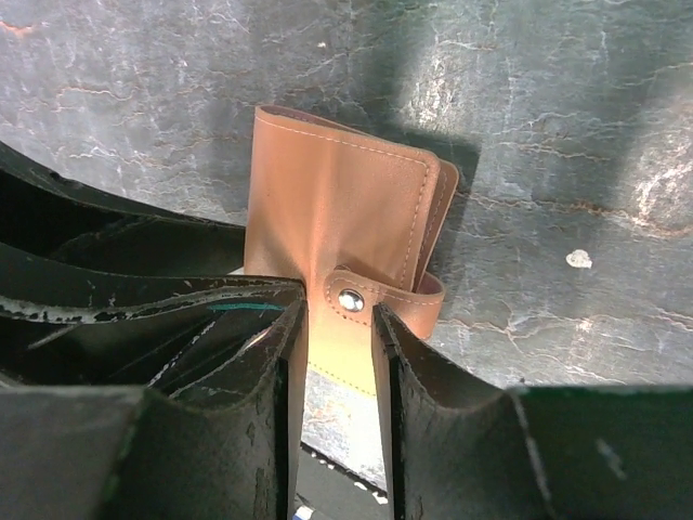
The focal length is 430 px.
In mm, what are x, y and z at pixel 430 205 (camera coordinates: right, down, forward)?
(26, -17, 131)

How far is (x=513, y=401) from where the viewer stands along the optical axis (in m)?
0.036

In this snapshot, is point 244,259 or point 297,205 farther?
point 244,259

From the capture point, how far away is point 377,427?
0.203 meters

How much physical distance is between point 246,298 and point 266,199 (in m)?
0.038

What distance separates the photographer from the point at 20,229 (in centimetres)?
12.8

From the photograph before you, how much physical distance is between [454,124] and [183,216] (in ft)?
0.341

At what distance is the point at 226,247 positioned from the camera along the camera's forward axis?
0.577ft

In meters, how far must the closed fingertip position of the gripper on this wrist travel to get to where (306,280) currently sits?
0.022

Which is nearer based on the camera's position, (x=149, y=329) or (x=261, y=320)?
(x=149, y=329)

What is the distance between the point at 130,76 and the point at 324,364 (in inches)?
6.47

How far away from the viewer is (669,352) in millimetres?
129

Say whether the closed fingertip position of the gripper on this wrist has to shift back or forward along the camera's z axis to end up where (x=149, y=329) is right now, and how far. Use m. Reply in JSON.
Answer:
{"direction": "back", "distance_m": 0.020}

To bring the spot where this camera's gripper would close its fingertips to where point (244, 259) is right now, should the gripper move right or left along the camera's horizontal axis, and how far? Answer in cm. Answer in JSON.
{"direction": "left", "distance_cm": 4.1}

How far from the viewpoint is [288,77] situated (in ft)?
0.527

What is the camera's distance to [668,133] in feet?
0.365

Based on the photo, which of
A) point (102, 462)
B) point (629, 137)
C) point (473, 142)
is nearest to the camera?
point (102, 462)

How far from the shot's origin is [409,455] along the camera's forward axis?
0.068 metres

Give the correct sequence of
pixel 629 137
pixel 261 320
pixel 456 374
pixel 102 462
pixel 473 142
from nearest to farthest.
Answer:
pixel 102 462, pixel 456 374, pixel 629 137, pixel 473 142, pixel 261 320

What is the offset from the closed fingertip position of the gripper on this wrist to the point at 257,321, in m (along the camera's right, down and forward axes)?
(-0.031, 0.005, 0.012)

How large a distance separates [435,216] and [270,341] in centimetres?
7.0

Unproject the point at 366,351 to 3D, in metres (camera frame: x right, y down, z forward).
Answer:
(0.008, 0.035, 0.164)

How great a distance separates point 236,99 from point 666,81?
0.480 ft

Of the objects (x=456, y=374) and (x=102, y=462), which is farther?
(x=456, y=374)

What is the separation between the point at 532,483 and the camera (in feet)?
0.109

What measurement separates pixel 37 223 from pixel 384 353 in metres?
0.113

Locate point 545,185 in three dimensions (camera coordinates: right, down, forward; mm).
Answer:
(62, -23, 130)
